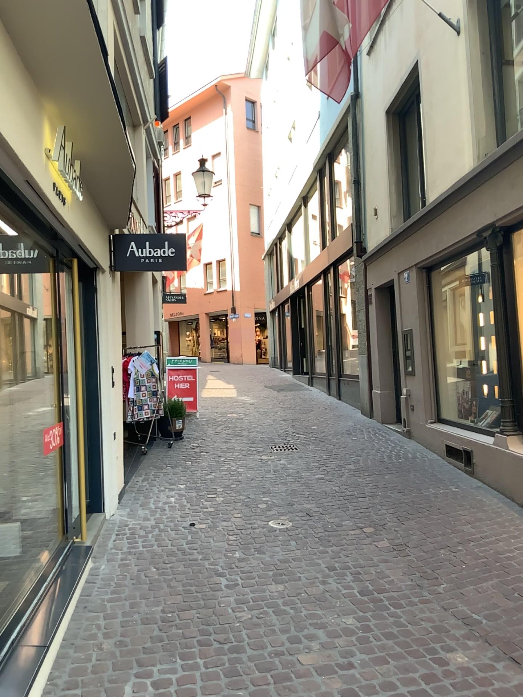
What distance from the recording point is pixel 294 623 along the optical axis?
333 centimetres

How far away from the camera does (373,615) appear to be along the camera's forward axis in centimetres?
344

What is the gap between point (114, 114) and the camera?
10.8ft

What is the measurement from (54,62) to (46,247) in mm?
1634

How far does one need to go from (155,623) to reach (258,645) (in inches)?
25.0

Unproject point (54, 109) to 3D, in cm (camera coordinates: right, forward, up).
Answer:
(-110, 306, 125)

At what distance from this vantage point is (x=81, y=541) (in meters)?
4.38

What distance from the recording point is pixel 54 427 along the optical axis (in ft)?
13.7

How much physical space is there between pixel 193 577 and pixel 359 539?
1.42 metres

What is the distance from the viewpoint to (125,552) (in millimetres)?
4371

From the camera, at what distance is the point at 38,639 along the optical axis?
2.78 meters

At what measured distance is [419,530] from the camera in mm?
4781

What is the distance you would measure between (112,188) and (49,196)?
52.2 inches

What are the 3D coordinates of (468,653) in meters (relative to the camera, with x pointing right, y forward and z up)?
(1.08, 3.06, -1.61)

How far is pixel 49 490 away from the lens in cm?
432

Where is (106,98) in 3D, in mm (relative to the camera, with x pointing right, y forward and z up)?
(-820, 3049, 1304)
